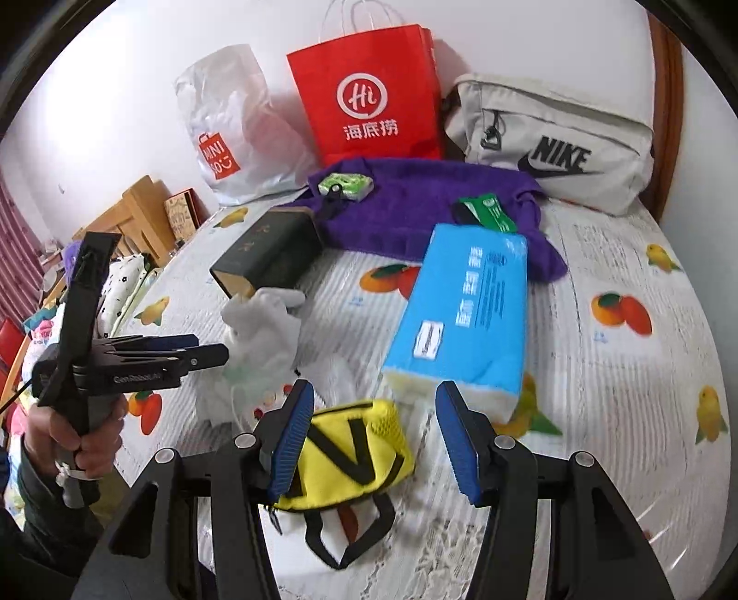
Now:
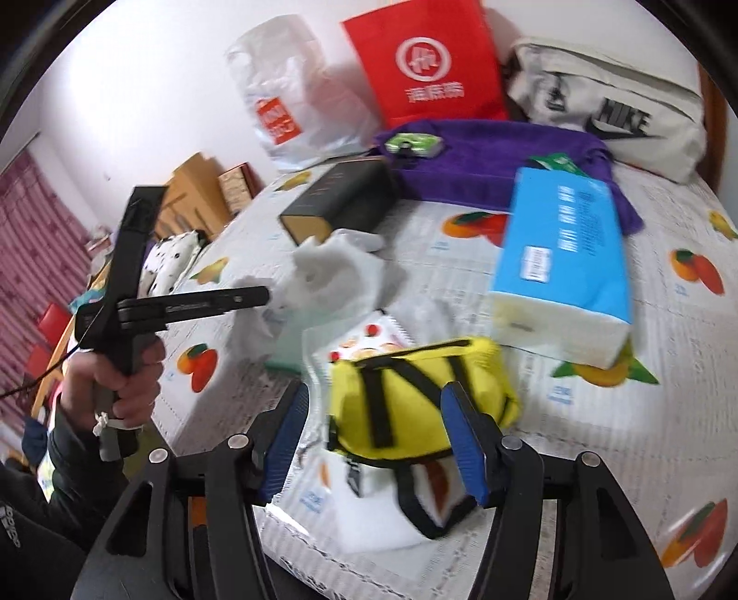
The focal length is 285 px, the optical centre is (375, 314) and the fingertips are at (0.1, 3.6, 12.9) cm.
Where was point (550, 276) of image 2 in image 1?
[438, 354]
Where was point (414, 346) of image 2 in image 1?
[323, 408]
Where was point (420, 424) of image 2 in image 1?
[325, 479]
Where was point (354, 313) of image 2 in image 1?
[273, 372]
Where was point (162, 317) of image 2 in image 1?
[111, 386]
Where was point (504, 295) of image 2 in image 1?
[395, 372]
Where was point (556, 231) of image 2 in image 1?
[456, 303]
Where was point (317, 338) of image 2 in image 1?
[243, 395]
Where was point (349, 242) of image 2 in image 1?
[269, 302]
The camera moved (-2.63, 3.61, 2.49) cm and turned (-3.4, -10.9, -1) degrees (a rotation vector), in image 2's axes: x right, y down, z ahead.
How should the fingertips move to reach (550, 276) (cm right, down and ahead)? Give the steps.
Match in image 1: (438, 354)
Lens distortion: too large to triangulate
Estimated depth ~ 13.5 cm
Right of the camera ~ 9.7 cm
Down from the camera ~ -2.1 cm
Offset = (right, down, depth) - fingertips = (9.7, -2.1, 13.5) - (0.1, 3.6, 12.9) = (9.6, -5.7, 0.6) cm
Is that point where the fingertips would close? no
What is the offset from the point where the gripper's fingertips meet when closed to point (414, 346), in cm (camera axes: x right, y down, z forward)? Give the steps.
Match in image 1: (323, 408)
Lens distortion: too large to triangulate
Estimated depth ~ 19.3 cm
Right of the camera = (x - centre x) * depth / focal length = (414 - 375) * 19.3 / 285 = 2.6 cm
Down from the camera = (y - centre y) * depth / focal length = (346 - 314) * 19.3 / 285 = 2.2 cm
Offset = (right, down, depth) - fingertips = (2.6, 2.2, 19.3) - (0.1, 3.6, 12.9) = (2.5, -1.4, 6.4) cm
Is that point where the fingertips would close? no
